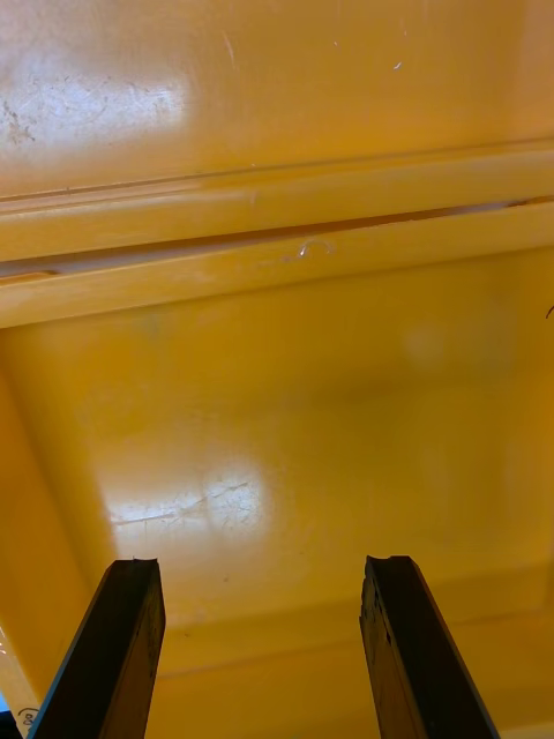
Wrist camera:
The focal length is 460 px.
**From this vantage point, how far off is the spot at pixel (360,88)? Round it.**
0.19m.

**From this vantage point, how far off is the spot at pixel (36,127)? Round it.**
0.19m.

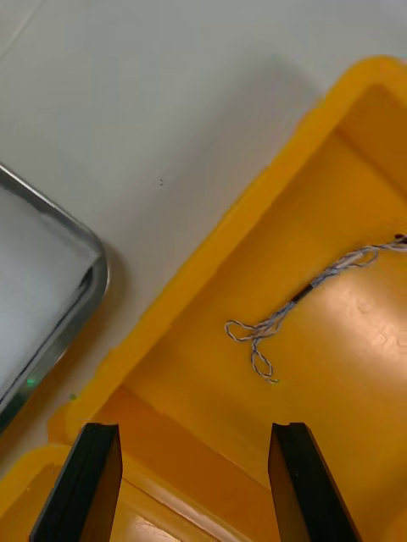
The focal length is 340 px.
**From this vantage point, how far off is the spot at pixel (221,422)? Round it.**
0.29m.

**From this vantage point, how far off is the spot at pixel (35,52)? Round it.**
0.24m.

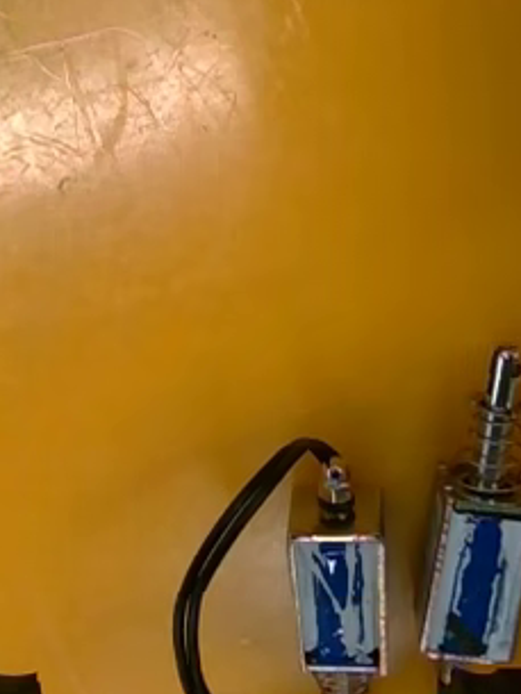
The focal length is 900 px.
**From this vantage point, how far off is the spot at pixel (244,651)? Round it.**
0.17m.

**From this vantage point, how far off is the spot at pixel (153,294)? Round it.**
0.15m.

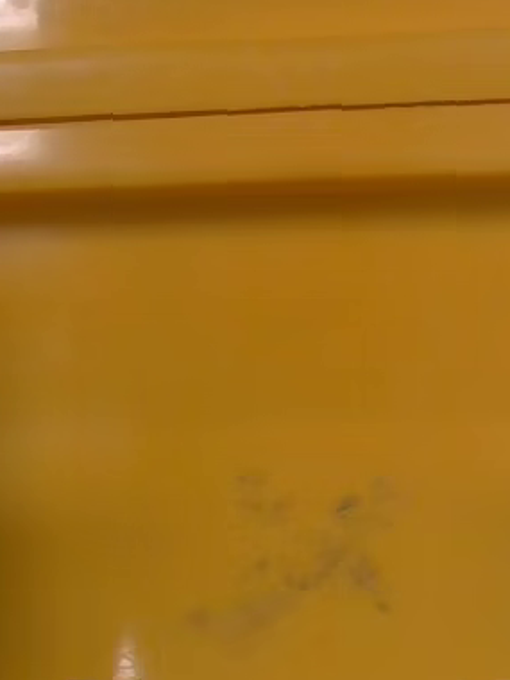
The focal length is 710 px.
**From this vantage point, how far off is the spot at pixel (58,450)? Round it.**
0.26m.

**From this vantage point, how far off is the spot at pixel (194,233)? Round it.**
0.24m.

